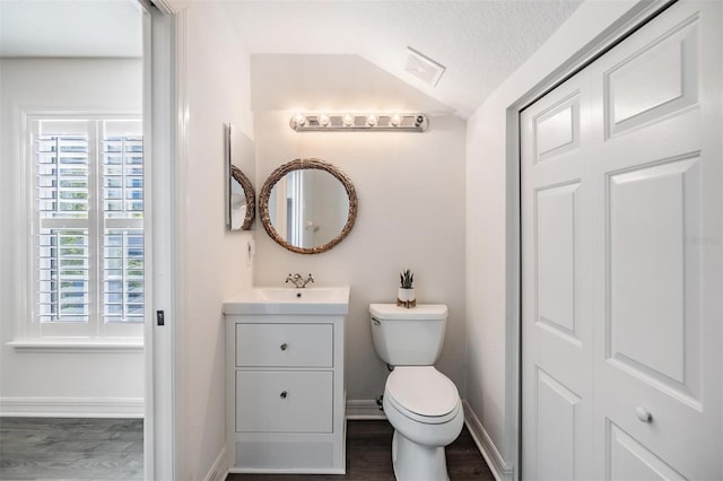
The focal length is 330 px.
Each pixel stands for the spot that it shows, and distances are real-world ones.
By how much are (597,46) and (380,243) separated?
4.94 feet

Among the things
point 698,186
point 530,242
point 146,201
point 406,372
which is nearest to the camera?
point 698,186

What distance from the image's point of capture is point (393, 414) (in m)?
1.55

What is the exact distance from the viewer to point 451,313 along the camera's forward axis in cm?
229

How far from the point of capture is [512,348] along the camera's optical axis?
160cm

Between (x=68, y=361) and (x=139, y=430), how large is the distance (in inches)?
26.6

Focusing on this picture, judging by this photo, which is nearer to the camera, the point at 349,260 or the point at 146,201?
the point at 146,201

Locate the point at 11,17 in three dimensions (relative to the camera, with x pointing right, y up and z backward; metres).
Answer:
(-1.84, 1.17, -1.76)

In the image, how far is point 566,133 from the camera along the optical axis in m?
1.24

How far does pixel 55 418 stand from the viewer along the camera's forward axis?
7.06 feet

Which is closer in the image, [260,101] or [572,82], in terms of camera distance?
[572,82]

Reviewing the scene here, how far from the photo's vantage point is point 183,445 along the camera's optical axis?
1.29 meters

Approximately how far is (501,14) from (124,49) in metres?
2.16

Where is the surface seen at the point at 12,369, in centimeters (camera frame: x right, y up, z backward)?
(-226, -84, -218)

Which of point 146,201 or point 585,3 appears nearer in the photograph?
point 585,3

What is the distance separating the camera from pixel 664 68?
2.79 feet

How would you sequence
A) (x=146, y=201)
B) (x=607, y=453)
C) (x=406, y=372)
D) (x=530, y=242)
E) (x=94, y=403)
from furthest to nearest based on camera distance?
(x=94, y=403) → (x=406, y=372) → (x=530, y=242) → (x=146, y=201) → (x=607, y=453)

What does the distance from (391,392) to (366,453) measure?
532mm

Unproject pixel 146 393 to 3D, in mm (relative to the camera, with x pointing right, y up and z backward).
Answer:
(-802, -570, -1248)

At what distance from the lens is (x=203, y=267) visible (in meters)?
1.47

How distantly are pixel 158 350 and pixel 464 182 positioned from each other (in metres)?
1.95

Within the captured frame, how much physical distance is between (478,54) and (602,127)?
0.76 metres

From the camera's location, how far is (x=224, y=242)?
5.64 ft
